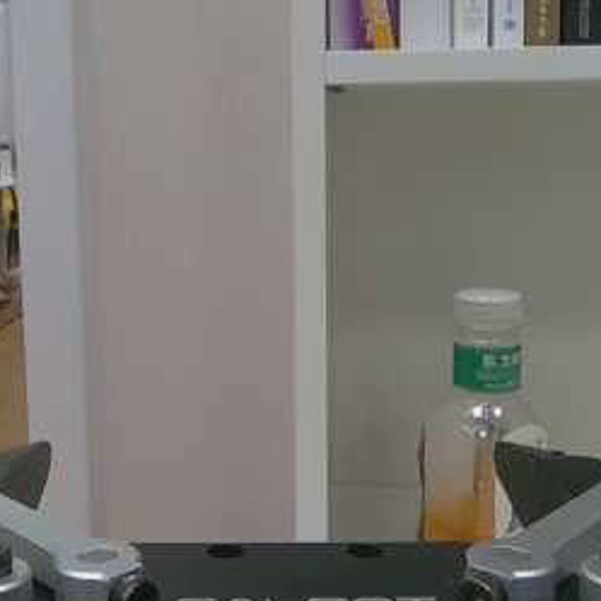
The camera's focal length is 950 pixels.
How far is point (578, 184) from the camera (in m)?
0.745
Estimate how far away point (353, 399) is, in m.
0.792
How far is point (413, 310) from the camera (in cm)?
77.6
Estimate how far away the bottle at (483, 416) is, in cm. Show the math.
True size ≈ 6.0 cm
Edges: (430, 416), (534, 416)
Size in pixels = 534 − 430 = 104 px
Depth = focal length × true size ÷ size in pixels = 950 × 6.0 ÷ 104 = 54.8 cm
